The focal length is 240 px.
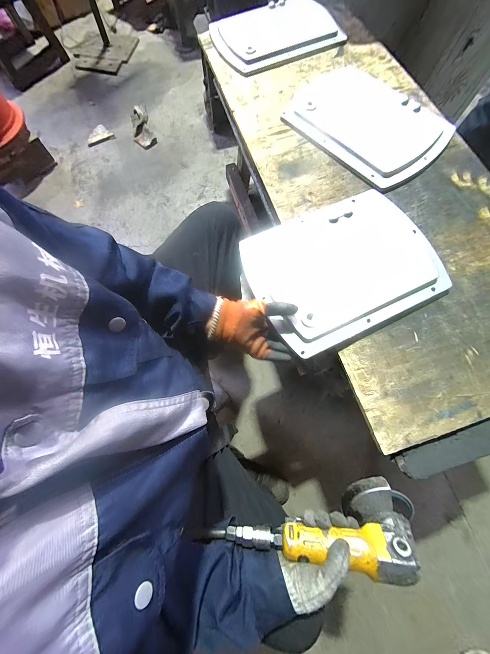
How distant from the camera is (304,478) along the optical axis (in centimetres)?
79.8

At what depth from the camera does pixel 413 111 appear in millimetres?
573

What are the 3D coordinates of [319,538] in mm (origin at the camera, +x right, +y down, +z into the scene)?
(97, 275, 317)

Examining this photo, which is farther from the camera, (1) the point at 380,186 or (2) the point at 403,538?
(1) the point at 380,186

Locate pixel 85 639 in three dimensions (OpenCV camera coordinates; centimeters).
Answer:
(-9.9, 19.2, 15.0)

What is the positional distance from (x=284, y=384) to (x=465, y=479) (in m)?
0.67

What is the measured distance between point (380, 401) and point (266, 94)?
799 millimetres

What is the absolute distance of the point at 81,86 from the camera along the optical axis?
53.97 inches

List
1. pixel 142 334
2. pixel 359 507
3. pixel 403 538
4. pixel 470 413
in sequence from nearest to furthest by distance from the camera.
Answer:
pixel 142 334 < pixel 403 538 < pixel 359 507 < pixel 470 413

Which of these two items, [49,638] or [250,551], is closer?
[49,638]

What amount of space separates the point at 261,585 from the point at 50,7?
9.544 ft

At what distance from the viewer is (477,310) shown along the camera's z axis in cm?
46.5

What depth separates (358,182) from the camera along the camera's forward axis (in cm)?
54.7

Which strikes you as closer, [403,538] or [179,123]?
[403,538]

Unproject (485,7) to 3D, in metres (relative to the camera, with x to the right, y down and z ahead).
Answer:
(0.740, -0.984, 0.748)

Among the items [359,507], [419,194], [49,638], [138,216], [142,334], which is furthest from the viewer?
[138,216]

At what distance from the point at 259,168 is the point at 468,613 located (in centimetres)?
135.9

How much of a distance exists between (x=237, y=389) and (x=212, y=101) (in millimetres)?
1298

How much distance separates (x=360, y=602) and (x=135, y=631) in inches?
34.57

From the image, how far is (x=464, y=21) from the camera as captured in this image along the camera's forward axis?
0.78 m

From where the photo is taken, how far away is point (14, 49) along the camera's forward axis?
1.50m

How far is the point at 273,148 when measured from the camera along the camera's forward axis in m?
0.59

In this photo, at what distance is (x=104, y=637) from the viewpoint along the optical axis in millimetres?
156
